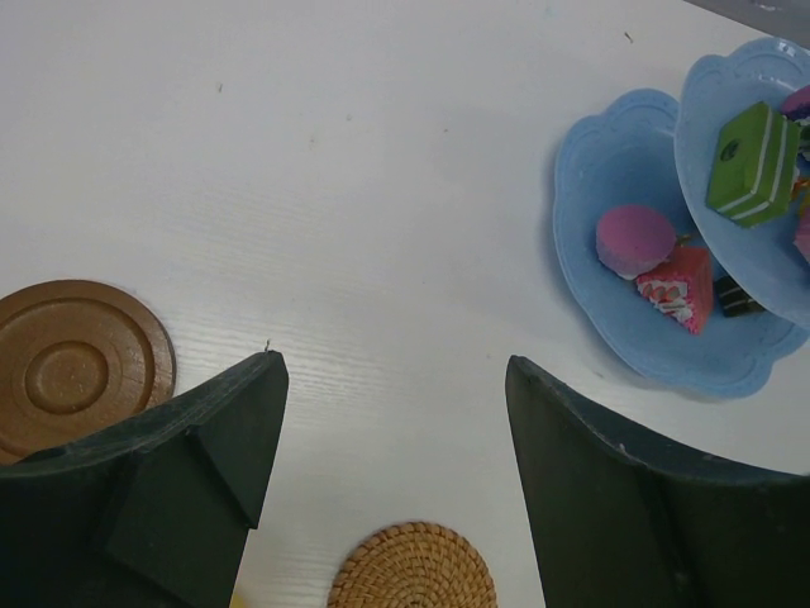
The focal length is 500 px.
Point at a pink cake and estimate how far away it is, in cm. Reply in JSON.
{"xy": [634, 234], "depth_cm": 36.5}
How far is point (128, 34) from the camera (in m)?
0.333
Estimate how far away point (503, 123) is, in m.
0.401
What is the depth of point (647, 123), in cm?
42.8
